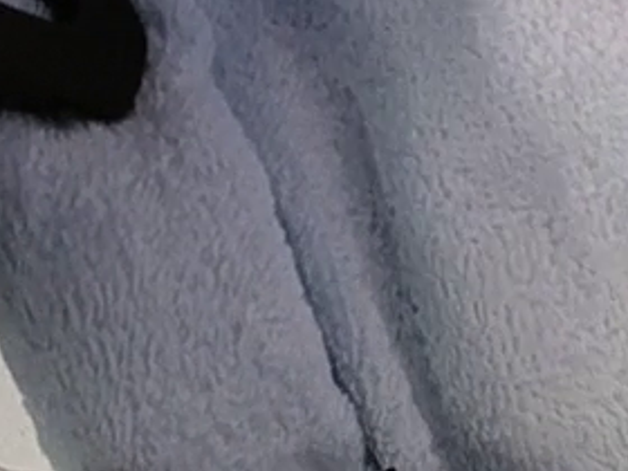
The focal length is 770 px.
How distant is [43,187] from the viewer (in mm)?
97

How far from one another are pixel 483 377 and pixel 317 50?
0.183 ft

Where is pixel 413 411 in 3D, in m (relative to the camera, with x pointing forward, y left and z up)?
(0.112, -0.015, -0.026)

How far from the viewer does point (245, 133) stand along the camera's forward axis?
4.59 inches

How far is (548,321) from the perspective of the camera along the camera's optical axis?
108mm

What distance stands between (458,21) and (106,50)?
0.052m

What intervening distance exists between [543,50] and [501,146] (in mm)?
16

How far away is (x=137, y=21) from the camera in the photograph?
108 mm

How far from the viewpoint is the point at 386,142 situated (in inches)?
4.47

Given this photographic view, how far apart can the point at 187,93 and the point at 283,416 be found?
0.157ft

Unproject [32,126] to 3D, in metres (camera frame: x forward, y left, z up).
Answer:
(0.096, 0.038, 0.014)

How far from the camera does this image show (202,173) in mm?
105

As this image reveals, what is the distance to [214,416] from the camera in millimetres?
98

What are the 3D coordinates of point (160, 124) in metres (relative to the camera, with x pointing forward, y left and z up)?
(0.105, 0.022, 0.016)

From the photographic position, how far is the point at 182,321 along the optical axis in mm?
99

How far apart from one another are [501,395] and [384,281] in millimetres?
24

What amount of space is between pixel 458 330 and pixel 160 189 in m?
0.047

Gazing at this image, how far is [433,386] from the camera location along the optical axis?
111mm
